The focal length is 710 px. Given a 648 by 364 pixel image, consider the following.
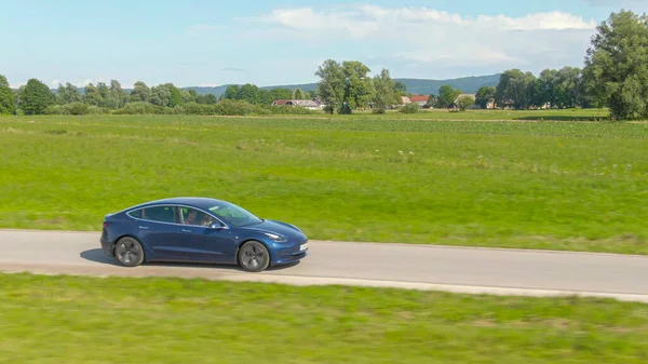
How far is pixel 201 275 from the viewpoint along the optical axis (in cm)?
1301

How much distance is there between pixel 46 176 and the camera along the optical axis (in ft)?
98.0

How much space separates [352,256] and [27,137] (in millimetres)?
45530

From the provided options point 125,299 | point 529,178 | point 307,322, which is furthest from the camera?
point 529,178

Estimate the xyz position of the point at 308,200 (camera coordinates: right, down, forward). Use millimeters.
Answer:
(-513, 601, 23406)

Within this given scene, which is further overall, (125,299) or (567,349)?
(125,299)

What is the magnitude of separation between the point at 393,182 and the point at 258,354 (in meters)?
20.7

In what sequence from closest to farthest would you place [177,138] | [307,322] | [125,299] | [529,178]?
1. [307,322]
2. [125,299]
3. [529,178]
4. [177,138]

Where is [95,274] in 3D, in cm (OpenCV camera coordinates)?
(-416, 169, 1300)

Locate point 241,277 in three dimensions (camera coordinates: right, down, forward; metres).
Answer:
(-1.50, 1.72, 12.93)

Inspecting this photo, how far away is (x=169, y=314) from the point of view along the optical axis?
380 inches

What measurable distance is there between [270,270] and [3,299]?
473 centimetres

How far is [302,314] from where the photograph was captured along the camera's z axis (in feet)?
31.9

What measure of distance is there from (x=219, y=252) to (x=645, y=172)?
2627cm

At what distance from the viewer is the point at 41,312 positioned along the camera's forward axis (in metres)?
9.62

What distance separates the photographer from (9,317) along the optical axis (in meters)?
9.29

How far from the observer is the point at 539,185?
1031 inches

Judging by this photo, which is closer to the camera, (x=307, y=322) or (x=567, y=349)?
(x=567, y=349)

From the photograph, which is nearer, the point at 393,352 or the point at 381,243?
the point at 393,352

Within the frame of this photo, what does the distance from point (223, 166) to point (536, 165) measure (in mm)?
15346

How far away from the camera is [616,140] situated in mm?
56406

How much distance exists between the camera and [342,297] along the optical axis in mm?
10945

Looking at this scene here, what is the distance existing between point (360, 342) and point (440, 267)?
5.67 metres
